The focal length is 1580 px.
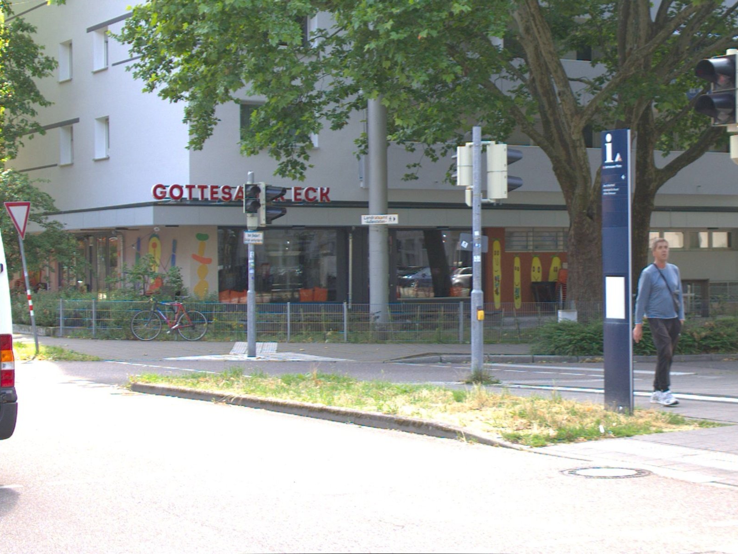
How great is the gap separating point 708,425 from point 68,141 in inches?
1604

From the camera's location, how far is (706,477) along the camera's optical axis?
1213cm

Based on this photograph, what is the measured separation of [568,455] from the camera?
13498mm

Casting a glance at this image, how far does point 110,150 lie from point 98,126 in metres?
1.16

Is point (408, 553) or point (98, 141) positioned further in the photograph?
point (98, 141)

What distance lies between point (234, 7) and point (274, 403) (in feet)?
35.7

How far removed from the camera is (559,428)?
14684 mm

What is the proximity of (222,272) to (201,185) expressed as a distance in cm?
324

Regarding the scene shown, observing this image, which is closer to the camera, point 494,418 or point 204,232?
point 494,418

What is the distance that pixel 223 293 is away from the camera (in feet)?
145

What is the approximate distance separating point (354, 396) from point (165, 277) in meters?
28.6

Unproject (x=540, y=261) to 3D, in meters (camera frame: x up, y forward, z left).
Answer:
(0.47, 49.46, -5.37)

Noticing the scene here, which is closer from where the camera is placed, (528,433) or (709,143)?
(528,433)

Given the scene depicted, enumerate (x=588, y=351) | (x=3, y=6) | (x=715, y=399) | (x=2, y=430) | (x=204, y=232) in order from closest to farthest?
(x=2, y=430) → (x=715, y=399) → (x=588, y=351) → (x=204, y=232) → (x=3, y=6)

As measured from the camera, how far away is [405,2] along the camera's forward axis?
2678 cm

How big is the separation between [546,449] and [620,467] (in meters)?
1.15

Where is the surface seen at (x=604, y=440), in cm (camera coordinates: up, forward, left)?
(-145, 1411, -210)

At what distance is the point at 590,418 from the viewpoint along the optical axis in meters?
15.3

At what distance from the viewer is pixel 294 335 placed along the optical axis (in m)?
34.4

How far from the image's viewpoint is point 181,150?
45.1 m

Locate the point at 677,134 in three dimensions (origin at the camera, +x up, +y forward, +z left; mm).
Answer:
(4349, 48538, -9477)

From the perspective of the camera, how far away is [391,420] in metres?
15.8

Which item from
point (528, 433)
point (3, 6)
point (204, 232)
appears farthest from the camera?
point (3, 6)
